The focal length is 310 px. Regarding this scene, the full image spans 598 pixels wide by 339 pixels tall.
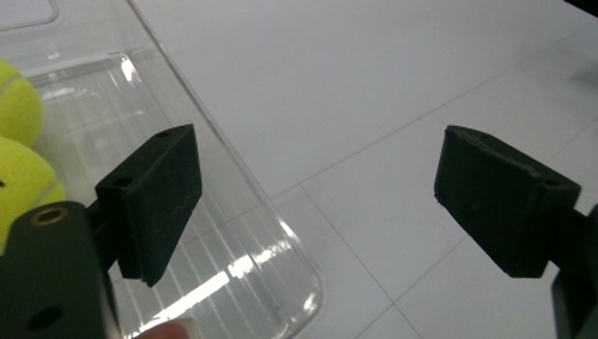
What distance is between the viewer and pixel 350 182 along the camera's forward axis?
0.702 feet

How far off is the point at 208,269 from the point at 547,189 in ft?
0.49

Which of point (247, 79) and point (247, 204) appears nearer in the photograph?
point (247, 204)

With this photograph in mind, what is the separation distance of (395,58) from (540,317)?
245mm

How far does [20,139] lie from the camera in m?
0.16

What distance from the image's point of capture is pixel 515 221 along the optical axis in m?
0.07

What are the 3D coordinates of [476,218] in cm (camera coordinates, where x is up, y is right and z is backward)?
(-1.3, 4.9, -8.4)

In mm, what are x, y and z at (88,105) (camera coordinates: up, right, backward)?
(46, -152, -218)

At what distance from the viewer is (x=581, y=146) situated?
0.921ft

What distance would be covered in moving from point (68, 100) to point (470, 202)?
25.8 cm

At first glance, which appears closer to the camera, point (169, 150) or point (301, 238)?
point (169, 150)

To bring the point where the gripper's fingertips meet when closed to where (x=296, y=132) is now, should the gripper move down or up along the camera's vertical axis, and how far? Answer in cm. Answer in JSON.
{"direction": "up", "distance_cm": 2.4}

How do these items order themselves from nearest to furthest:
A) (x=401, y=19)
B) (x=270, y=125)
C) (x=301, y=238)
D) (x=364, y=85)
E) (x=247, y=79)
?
(x=301, y=238) → (x=270, y=125) → (x=247, y=79) → (x=364, y=85) → (x=401, y=19)

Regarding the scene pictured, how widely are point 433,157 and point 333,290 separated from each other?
13.7 centimetres

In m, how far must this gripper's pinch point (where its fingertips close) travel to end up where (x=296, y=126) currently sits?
0.13

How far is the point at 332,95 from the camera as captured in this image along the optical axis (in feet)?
0.87

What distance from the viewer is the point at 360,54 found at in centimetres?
30.7

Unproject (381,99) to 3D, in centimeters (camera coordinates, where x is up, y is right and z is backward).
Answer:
(6.2, 7.3, -27.2)

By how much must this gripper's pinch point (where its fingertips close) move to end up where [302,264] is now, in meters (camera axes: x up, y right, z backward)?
(-0.059, -0.003, -0.068)

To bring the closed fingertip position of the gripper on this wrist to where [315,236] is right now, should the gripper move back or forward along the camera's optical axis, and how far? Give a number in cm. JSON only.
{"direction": "forward", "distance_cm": 7.9}

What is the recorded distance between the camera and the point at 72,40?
25.6 centimetres

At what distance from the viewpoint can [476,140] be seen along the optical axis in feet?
0.29

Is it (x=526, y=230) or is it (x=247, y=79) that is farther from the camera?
(x=247, y=79)

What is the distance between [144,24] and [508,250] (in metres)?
0.31

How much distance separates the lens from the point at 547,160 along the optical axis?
0.859ft

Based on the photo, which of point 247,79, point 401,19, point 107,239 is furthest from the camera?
point 401,19

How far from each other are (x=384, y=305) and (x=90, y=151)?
20.3 cm
